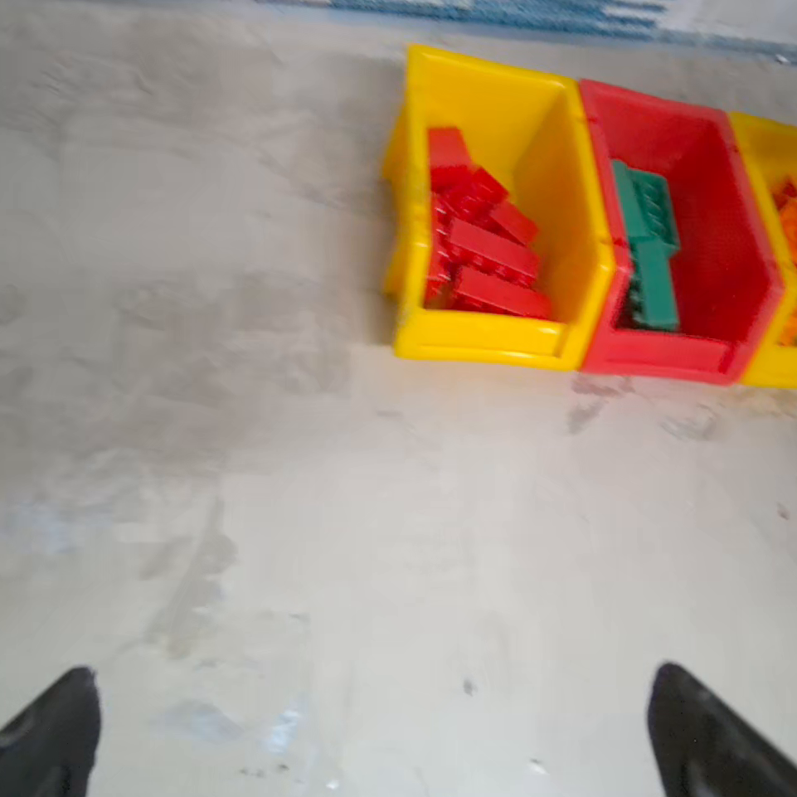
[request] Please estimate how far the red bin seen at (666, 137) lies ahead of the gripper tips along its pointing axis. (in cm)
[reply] 36.9 centimeters
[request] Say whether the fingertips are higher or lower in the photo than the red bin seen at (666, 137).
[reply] Lower
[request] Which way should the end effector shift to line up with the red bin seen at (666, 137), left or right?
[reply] Right
